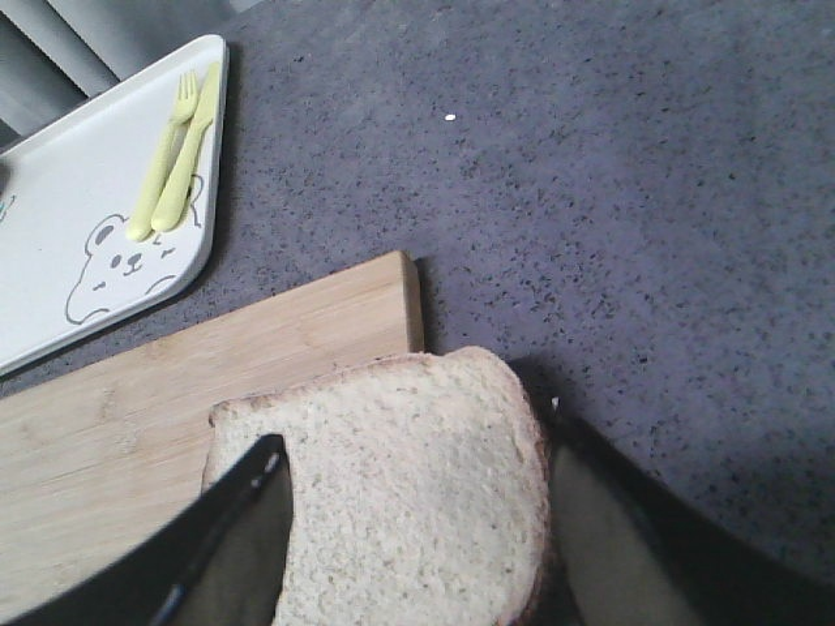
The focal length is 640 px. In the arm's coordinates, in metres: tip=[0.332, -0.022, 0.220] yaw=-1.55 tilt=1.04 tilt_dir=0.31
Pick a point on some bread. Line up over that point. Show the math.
Bread: pixel (419, 466)
Going straight down, the gripper lands at: (596, 589)
Gap right in the image ≈ -0.044 m
Gap up in the image ≈ 0.037 m
Image right, in the arm's axes = (cos(yaw), sin(yaw)) = (cos(-1.55), sin(-1.55)) = (0.021, -1.000)
Image up, in the arm's axes = (-sin(yaw), cos(yaw)) = (1.000, 0.021)
Move = gap right · image right + gap up · image up = -0.044 · (0.021, -1.000) + 0.037 · (1.000, 0.021) = (0.036, 0.045) m
New position = tip + move = (0.332, -0.022) + (0.036, 0.045) = (0.368, 0.023) m
Length of the move = √(0.036² + 0.045²) = 0.058 m
Already lined up (within 0.02 m)? 0.058 ≥ 0.02, so no
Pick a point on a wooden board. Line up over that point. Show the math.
Wooden board: pixel (106, 444)
Going straight down, the gripper lands at: (596, 589)
Gap right in the image ≈ -0.221 m
Gap up in the image ≈ 0.085 m
Image right, in the arm's axes = (cos(yaw), sin(yaw)) = (cos(-1.55), sin(-1.55)) = (0.021, -1.000)
Image up, in the arm's axes = (-sin(yaw), cos(yaw)) = (1.000, 0.021)
Move = gap right · image right + gap up · image up = -0.221 · (0.021, -1.000) + 0.085 · (1.000, 0.021) = (0.080, 0.223) m
New position = tip + move = (0.332, -0.022) + (0.080, 0.223) = (0.412, 0.201) m
Length of the move = √(0.080² + 0.223²) = 0.237 m
Already lined up (within 0.02 m)? 0.237 ≥ 0.02, so no
